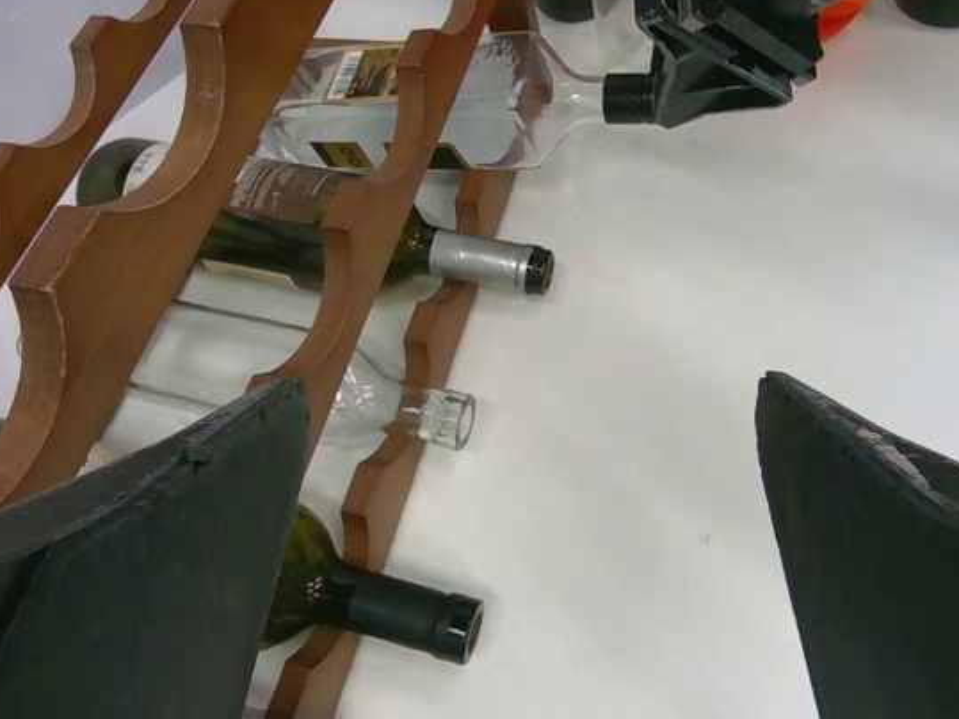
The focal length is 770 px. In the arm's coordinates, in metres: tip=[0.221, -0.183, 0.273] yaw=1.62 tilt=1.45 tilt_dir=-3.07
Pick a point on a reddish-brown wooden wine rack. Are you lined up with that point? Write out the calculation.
Reddish-brown wooden wine rack: at (57, 248)
Where the gripper would land if lowered vertically: (641, 620)
Gap right in the picture ≈ -0.126 m
Gap up in the picture ≈ 0.054 m
Picture right, in the arm's axes = (cos(yaw), sin(yaw)) = (cos(1.62), sin(1.62)) = (-0.049, 0.999)
Picture up, in the arm's axes = (-sin(yaw), cos(yaw)) = (-0.999, -0.049)
Move = gap right * picture right + gap up * picture up = -0.126 * (-0.049, 0.999) + 0.054 * (-0.999, -0.049) = (-0.048, -0.129) m
New position = tip + move = (0.221, -0.183) + (-0.048, -0.129) = (0.173, -0.312) m
Length of the move = sqrt((-0.048)^2 + (-0.129)^2) = 0.138 m
Lined up (within 0.02 m)? 0.138 >= 0.02, so no
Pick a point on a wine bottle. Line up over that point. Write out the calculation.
Wine bottle: at (262, 242)
Where the gripper would land if lowered vertically: (641, 620)
Gap right in the picture ≈ -0.197 m
Gap up in the picture ≈ 0.201 m
Picture right, in the arm's axes = (cos(yaw), sin(yaw)) = (cos(1.62), sin(1.62)) = (-0.049, 0.999)
Picture up, in the arm's axes = (-sin(yaw), cos(yaw)) = (-0.999, -0.049)
Move = gap right * picture right + gap up * picture up = -0.197 * (-0.049, 0.999) + 0.201 * (-0.999, -0.049) = (-0.191, -0.207) m
New position = tip + move = (0.221, -0.183) + (-0.191, -0.207) = (0.030, -0.390) m
Length of the move = sqrt((-0.191)^2 + (-0.207)^2) = 0.282 m
Lined up before moving (within 0.02 m)? 0.282 >= 0.02, so no
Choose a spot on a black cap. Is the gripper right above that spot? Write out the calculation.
Black cap: at (539, 264)
Where the gripper would land if lowered vertically: (641, 620)
Gap right in the picture ≈ -0.038 m
Gap up in the picture ≈ 0.182 m
Picture right, in the arm's axes = (cos(yaw), sin(yaw)) = (cos(1.62), sin(1.62)) = (-0.049, 0.999)
Picture up, in the arm's axes = (-sin(yaw), cos(yaw)) = (-0.999, -0.049)
Move = gap right * picture right + gap up * picture up = -0.038 * (-0.049, 0.999) + 0.182 * (-0.999, -0.049) = (-0.180, -0.047) m
New position = tip + move = (0.221, -0.183) + (-0.180, -0.047) = (0.041, -0.230) m
Length of the move = sqrt((-0.180)^2 + (-0.047)^2) = 0.186 m
Lined up (within 0.02 m)? 0.186 >= 0.02, so no
